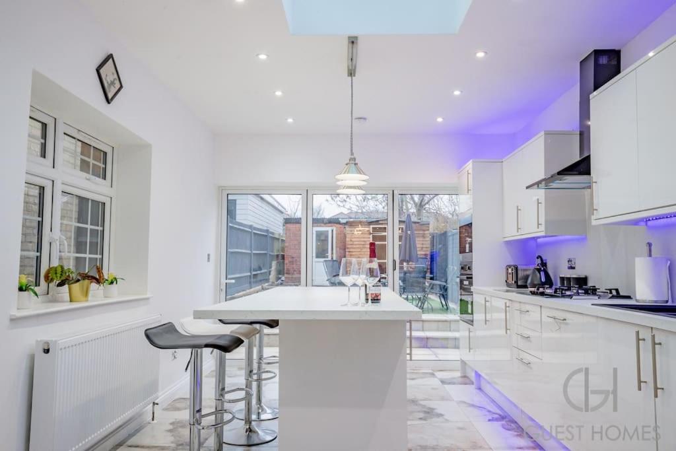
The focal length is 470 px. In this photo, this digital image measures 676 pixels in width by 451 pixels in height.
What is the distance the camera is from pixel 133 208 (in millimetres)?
3619

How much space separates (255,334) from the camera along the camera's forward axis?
9.39ft

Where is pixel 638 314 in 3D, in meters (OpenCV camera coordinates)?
(1.26, 0.38, 1.96)

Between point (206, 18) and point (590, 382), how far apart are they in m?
2.93

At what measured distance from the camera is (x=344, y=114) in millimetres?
4664

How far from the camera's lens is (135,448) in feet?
9.64

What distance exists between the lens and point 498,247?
4.57 metres

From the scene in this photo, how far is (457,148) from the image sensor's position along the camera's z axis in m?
5.37

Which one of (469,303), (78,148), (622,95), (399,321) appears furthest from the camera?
(469,303)

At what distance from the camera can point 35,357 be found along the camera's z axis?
89.6 inches

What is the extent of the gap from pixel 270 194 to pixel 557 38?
360 centimetres

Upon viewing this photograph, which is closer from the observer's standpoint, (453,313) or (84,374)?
(84,374)

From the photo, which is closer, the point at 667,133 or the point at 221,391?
the point at 667,133

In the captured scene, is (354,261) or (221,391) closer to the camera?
(354,261)

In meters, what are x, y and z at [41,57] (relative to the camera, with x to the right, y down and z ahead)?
(-1.49, -0.84, 2.34)

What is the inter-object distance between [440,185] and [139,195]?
10.9 ft

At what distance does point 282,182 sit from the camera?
17.8 ft

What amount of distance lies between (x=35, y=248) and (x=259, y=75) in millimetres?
2000

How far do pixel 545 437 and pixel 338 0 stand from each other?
306cm

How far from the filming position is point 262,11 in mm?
2729

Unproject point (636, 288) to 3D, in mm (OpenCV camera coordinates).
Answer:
(1674, 351, 2605)

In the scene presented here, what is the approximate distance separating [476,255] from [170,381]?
10.0 ft

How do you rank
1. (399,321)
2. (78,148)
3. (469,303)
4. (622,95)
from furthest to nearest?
(469,303) > (78,148) > (622,95) > (399,321)
